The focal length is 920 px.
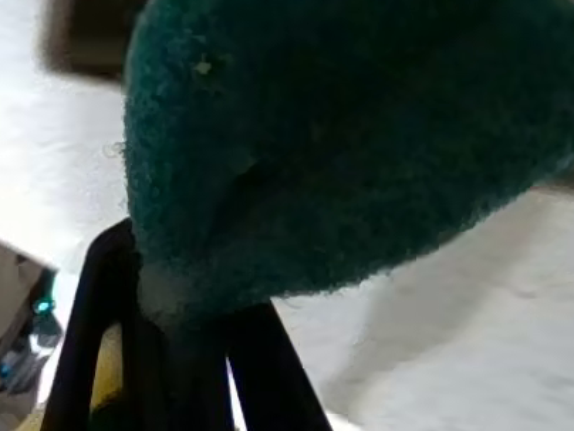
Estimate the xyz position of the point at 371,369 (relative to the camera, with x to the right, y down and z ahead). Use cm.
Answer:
(2.8, 5.5, 33.6)

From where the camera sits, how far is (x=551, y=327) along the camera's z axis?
29.5 cm

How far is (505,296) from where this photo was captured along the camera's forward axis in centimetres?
30.6

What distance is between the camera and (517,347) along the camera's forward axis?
0.992 feet

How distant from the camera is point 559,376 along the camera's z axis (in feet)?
0.963

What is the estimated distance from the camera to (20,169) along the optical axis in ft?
1.576

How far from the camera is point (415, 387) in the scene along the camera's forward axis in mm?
324

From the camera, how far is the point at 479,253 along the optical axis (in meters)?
0.312

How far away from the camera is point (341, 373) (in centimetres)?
34.4

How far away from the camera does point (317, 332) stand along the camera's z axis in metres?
0.351
